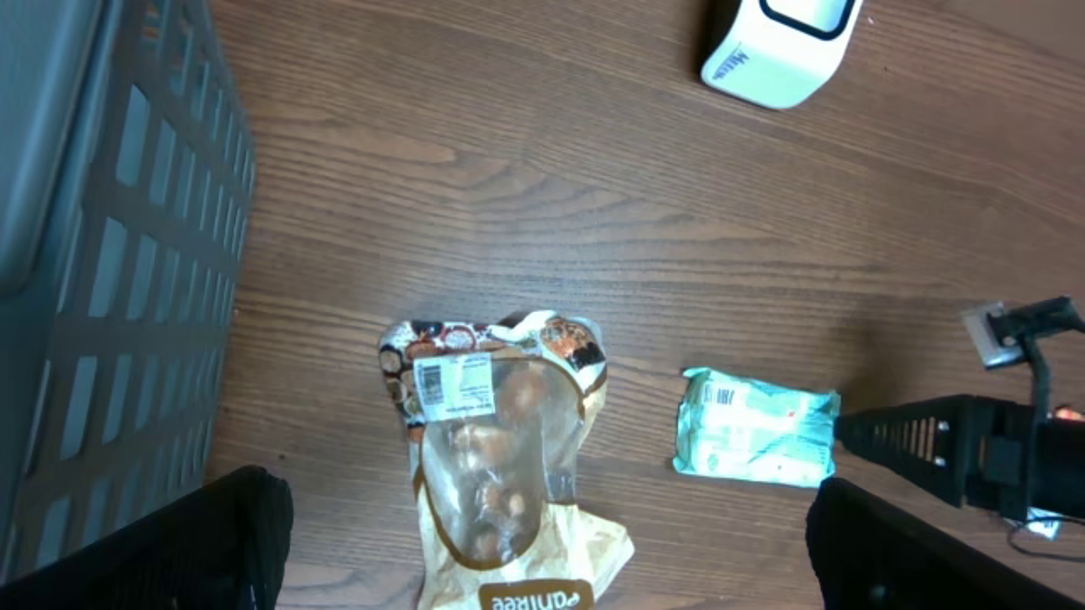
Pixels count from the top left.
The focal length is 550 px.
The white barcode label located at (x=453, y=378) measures 46 millimeters across.
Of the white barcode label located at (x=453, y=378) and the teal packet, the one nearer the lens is the white barcode label.
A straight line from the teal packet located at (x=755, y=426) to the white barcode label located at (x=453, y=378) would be 219 millimeters long.
